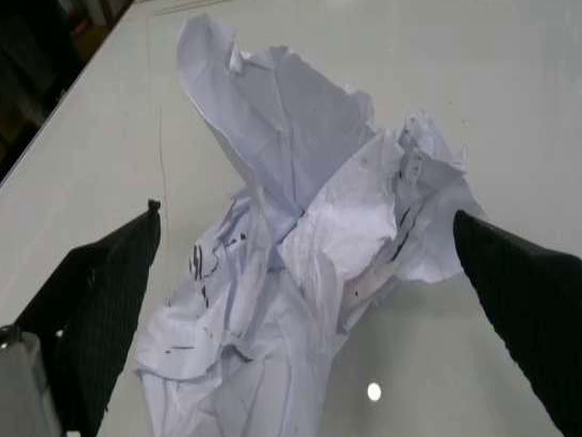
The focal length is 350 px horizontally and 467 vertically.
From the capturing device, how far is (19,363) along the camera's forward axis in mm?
59

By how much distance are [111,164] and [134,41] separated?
0.467 ft

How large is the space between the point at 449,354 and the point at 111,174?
248mm

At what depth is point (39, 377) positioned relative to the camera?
0.063m

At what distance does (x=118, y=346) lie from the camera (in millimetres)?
87

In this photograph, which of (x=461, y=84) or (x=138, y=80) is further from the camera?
(x=138, y=80)

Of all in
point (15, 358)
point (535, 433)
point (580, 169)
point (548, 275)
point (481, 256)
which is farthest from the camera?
point (580, 169)

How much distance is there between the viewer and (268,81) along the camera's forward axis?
140 mm

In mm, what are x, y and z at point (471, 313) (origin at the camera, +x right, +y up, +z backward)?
(85, -34, -168)

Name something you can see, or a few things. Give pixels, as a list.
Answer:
- crumpled white paper (295, 266)

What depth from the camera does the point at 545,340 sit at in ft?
0.289

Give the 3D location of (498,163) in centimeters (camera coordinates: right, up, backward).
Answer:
(12.0, 2.4, -20.6)

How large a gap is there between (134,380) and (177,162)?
12.4 centimetres

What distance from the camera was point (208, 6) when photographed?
14.32 inches

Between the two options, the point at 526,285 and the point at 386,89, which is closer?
the point at 526,285

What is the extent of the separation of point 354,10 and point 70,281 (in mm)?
297

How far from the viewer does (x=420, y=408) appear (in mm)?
152

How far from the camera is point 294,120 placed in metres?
0.146
